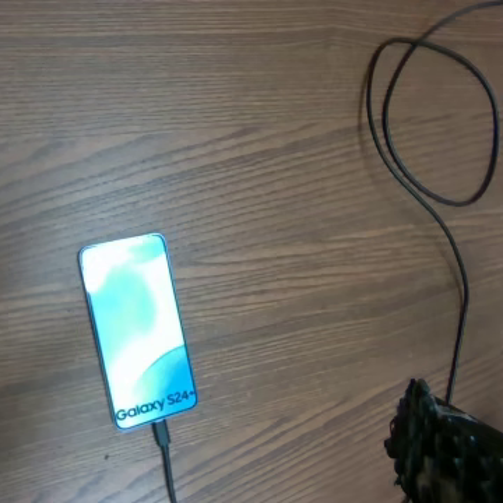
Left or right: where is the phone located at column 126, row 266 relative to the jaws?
That's left.
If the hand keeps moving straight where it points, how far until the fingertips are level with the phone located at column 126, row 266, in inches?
10.8 inches more.
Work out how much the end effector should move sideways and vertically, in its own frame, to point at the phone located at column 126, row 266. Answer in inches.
Go 2.1 inches to the left and 4.3 inches down.
